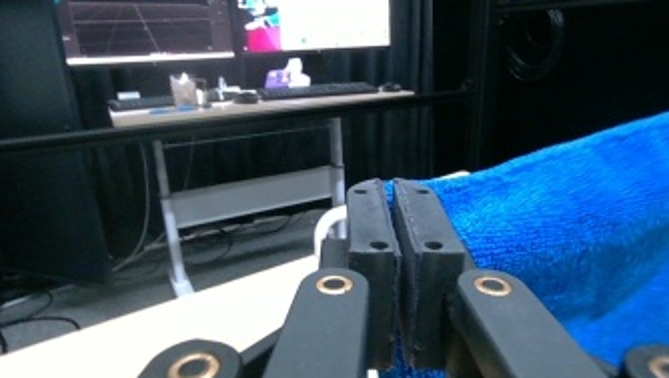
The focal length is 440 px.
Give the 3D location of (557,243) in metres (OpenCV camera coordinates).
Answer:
(0.071, 0.017, 0.136)

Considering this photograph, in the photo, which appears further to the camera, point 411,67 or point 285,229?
point 411,67

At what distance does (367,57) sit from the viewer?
7.831ft

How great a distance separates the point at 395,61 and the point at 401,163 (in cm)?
60.0

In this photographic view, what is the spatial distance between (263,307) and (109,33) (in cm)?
129.0

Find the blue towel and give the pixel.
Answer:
(611, 243)

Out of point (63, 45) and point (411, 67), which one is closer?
point (63, 45)

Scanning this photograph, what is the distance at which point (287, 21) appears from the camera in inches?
67.07

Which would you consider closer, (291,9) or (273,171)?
(291,9)

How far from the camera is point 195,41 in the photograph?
159.6 cm

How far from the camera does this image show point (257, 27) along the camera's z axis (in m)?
1.681

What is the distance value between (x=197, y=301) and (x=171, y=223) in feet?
3.959

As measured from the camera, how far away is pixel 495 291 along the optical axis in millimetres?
70

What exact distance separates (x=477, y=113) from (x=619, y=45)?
472 millimetres

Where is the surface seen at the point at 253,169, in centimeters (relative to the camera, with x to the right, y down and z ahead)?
(-41.1, -10.1, 222.6)

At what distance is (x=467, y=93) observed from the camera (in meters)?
1.541

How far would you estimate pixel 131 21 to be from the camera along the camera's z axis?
1.459 meters

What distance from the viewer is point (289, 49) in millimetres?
1735
